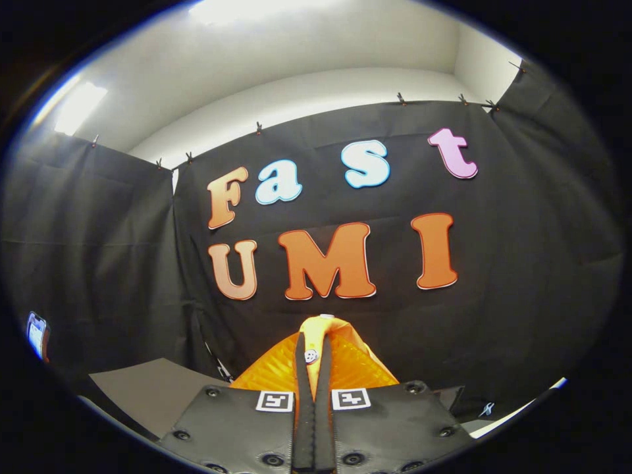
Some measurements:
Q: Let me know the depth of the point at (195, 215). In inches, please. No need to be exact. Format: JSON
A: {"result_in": 46}
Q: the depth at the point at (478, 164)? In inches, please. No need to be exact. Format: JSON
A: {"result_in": 27}
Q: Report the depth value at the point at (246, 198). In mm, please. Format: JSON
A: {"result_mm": 1050}
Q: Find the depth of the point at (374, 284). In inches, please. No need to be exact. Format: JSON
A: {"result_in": 30}
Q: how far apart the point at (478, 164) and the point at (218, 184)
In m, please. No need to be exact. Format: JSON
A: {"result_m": 1.34}
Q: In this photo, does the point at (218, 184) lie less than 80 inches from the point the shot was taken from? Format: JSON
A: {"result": true}
